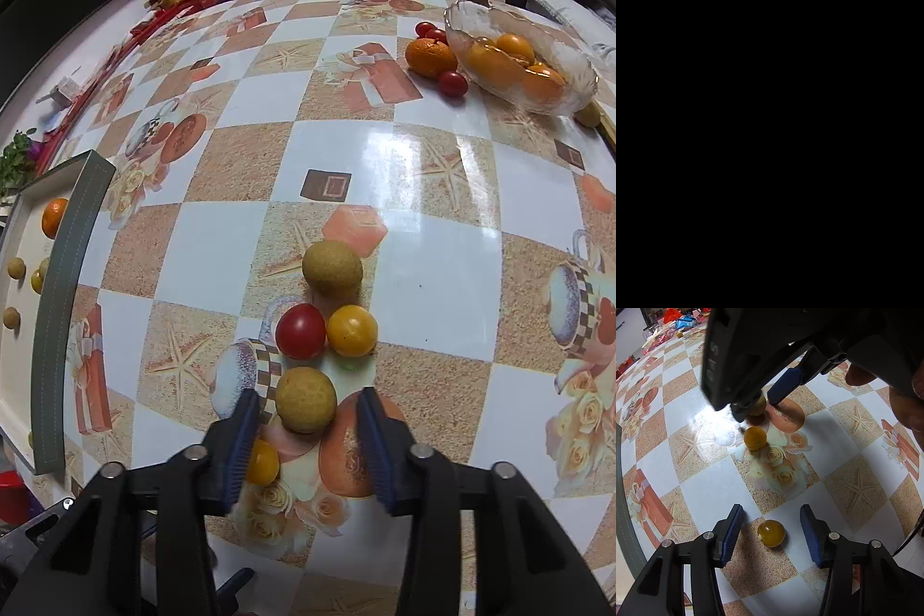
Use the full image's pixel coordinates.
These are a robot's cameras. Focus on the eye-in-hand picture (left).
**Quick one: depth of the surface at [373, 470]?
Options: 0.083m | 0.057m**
0.083m

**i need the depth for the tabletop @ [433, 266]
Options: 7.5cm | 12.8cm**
12.8cm

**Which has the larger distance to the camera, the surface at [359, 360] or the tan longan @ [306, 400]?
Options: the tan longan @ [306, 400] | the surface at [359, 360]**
the surface at [359, 360]

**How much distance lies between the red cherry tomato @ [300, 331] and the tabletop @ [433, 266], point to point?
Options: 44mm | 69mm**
69mm

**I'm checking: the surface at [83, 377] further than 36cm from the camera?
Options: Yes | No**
No

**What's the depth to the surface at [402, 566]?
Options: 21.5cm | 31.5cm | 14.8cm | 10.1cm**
10.1cm

